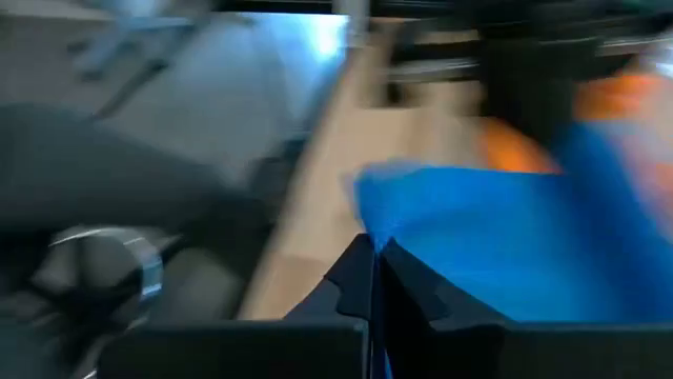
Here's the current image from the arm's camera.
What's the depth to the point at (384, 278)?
0.086 metres.
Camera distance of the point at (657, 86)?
0.413 metres.
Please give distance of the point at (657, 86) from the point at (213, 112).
1.626 metres.
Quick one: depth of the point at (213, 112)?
1.657 metres.
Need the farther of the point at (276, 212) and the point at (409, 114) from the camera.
The point at (409, 114).
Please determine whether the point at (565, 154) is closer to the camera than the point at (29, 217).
Yes.
